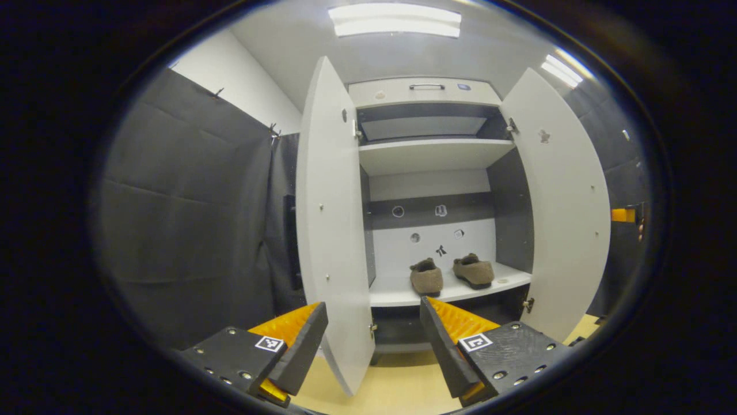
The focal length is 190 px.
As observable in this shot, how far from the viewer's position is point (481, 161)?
0.598m

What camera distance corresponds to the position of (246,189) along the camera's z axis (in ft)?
3.134

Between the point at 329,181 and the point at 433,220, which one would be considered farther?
the point at 433,220

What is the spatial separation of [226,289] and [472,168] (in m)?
1.352

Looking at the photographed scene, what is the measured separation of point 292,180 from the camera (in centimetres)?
117.3

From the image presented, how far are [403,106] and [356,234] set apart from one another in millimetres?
481

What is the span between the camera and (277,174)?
3.867ft

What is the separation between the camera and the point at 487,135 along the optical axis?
22.39 inches

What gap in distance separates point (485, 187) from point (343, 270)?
729 mm

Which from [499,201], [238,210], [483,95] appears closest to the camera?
[483,95]

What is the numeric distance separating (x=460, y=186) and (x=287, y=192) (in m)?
1.037

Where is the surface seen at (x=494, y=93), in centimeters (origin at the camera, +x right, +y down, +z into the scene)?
(46.0, -48.3, 41.6)

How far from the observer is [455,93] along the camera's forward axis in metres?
0.452

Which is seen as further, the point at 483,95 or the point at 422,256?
the point at 422,256

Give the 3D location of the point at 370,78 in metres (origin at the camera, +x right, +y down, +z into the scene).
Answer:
(0.009, -0.568, 0.532)

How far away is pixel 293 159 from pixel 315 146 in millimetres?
1136

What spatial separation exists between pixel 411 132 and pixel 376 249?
0.578 m

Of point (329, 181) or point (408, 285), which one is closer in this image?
point (329, 181)

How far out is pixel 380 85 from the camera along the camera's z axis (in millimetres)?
515

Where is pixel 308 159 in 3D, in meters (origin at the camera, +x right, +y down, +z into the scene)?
(-0.075, -0.072, 0.214)

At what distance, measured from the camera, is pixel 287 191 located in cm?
114.7

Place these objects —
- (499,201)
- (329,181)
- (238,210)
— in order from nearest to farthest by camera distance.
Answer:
(329,181)
(499,201)
(238,210)

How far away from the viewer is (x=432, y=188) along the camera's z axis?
0.740 meters
